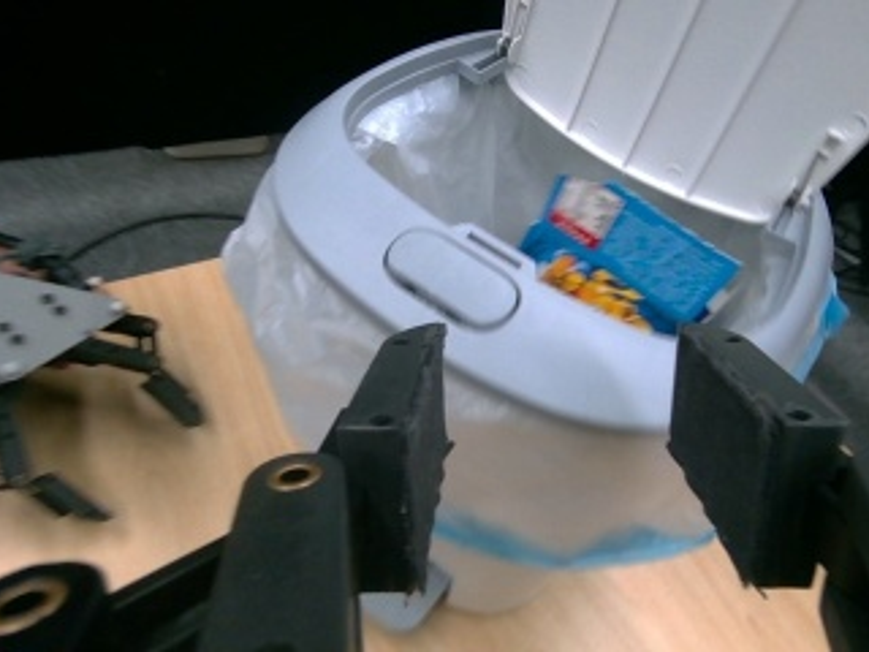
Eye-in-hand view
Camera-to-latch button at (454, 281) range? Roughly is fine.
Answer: The latch button at (454, 281) sits 0.16 m from the camera.
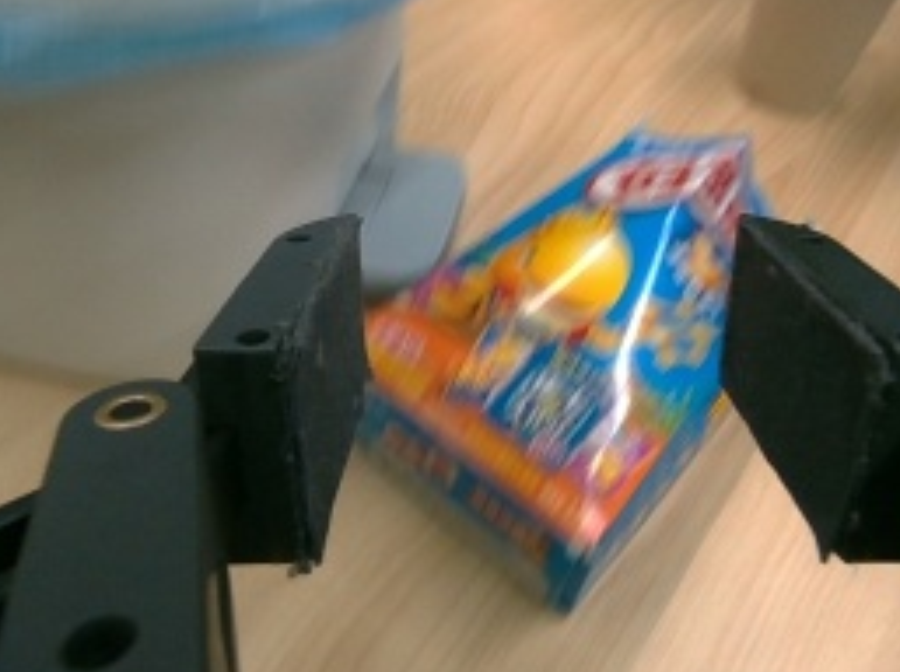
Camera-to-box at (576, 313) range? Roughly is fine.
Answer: The box at (576, 313) sits 0.21 m from the camera.
